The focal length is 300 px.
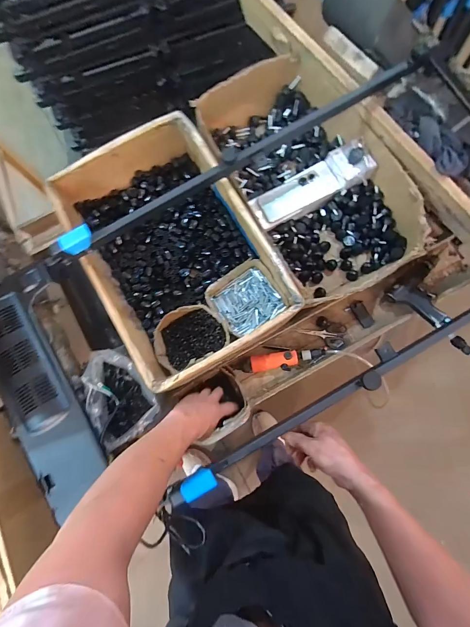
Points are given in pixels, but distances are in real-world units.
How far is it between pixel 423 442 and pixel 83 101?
218.7cm

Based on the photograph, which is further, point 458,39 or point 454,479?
point 454,479

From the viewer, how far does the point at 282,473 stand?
1.01 metres

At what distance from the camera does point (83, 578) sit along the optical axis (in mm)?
253

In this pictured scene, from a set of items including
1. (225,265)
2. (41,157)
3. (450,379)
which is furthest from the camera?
(41,157)

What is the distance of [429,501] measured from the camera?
158.7 cm

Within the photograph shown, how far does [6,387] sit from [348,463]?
59.8 centimetres

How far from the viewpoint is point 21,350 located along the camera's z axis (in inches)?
20.61

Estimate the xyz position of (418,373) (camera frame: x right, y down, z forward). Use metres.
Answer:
(0.855, 0.281, 1.405)

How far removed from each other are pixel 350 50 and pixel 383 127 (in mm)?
259

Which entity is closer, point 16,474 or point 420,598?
point 420,598

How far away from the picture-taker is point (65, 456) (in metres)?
0.50

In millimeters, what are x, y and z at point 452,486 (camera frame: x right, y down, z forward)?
(1058, 845, 1473)

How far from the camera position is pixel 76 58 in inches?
42.71

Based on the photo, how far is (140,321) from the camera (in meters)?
0.72

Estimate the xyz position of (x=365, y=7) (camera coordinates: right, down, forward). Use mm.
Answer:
(298, -698, 693)

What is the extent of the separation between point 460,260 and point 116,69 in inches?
54.22

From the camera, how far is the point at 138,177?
753 millimetres

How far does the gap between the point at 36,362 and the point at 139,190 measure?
470 mm

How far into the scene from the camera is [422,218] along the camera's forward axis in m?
0.66

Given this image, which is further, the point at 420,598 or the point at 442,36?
the point at 442,36

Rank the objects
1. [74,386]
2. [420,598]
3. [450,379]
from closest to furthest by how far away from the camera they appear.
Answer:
[420,598] → [74,386] → [450,379]

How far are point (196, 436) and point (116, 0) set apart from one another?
135.2 cm
